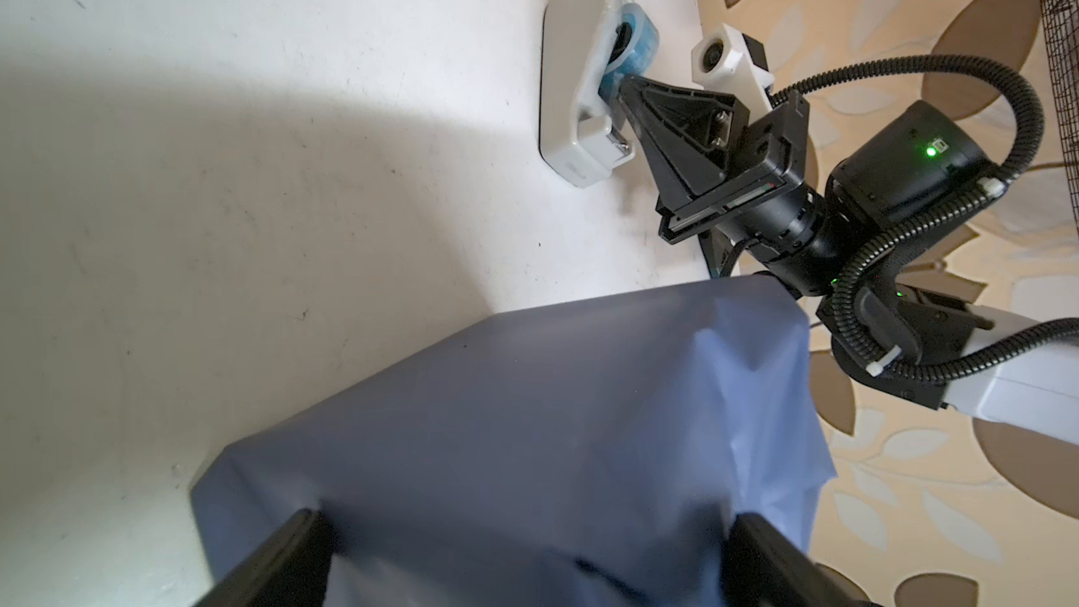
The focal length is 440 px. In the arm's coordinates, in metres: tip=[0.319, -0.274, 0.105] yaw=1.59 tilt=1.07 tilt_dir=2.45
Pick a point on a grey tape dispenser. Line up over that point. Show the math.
Grey tape dispenser: at (573, 102)
Where the gripper would land: (528, 541)
Offset right in the image ≈ 0.112 m
Offset up in the image ≈ 0.194 m
Image right, in the arm's axes = (cos(yaw), sin(yaw)) = (cos(1.59), sin(1.59)) = (-0.019, 1.000)
Image up, in the arm's axes = (-sin(yaw), cos(yaw)) = (-1.000, -0.019)
Move = offset right × image right + offset up × image up = 0.112 × (-0.019, 1.000) + 0.194 × (-1.000, -0.019) = (-0.196, 0.108) m
Goal = tip + move = (0.319, -0.274) + (-0.196, 0.108) = (0.123, -0.166) m
Length of the move = √((-0.196)² + 0.108²) = 0.224 m
Already lined up (within 0.02 m)? 0.224 ≥ 0.02, so no
